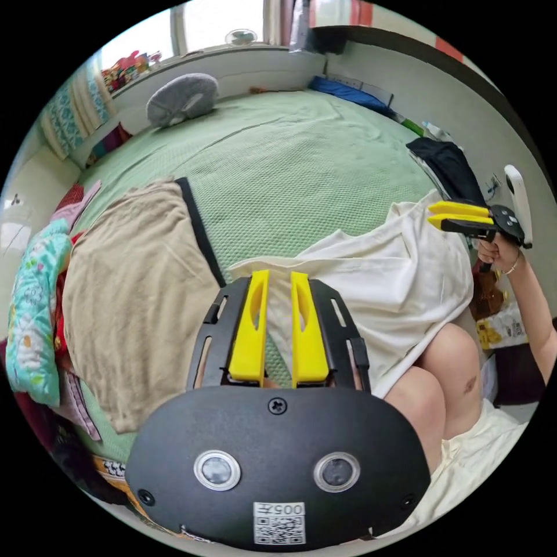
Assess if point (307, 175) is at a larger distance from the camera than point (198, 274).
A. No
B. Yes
B
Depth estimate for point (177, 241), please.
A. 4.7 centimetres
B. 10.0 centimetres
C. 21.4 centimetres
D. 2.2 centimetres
C
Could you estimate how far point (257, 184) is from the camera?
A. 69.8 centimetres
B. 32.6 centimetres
B
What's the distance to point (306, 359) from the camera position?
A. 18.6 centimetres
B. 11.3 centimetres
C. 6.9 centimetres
C
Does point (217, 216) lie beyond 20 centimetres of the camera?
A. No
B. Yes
B
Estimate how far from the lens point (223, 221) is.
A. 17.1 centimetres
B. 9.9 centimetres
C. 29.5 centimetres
C
